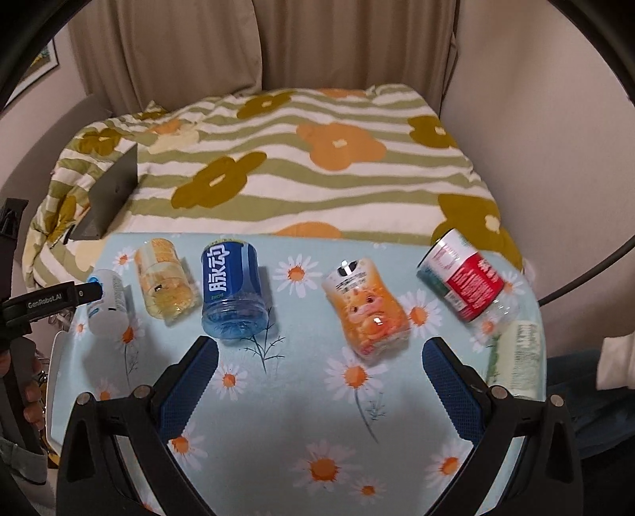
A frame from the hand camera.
**Find the depth of the yellow-orange cup located at 167,278. Report lengths in inches. Leave out the unit.**
8.7

**Find the depth of the light blue daisy-print table located at 302,401. Report lengths in inches. Leave out the unit.**
8.4

**Find the depth of the red-labelled cup located at 464,278. Report lengths in inches. Leave out the unit.**
8.7

**Find the depth of the pale green cup located at 518,357. Report lengths in inches. Leave out the unit.**
6.7

**Find the depth of the orange cartoon cup located at 367,310. Report lengths in inches. Leave out the unit.**
7.9

**Find the depth of the spot at 196,152. Report lengths in inches. Leave out the unit.**
29.5

**I'd like to know the distance between the pale green cup located at 518,357 and the green-striped flowered bedspread located at 318,167. Report lengths in inches. Leave out the unit.**
25.6

**Checking: how far is the blue cup located at 234,292 from my camera right now, in inches? Leave out the unit.**
8.1

